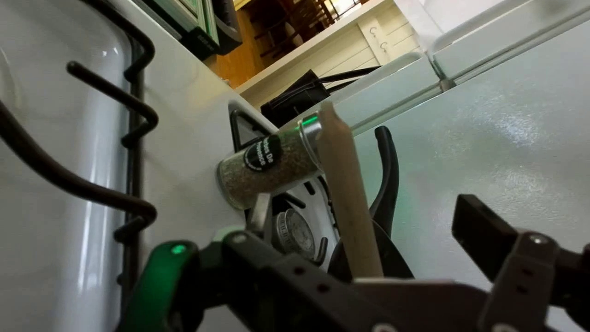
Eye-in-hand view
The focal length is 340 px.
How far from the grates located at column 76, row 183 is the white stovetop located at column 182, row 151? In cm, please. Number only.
11

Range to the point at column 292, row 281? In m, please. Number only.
0.09

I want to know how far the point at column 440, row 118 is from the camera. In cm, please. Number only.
57

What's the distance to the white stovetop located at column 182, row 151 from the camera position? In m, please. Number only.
0.23

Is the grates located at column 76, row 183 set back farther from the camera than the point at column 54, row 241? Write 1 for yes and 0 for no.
0

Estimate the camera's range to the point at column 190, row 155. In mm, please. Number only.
237

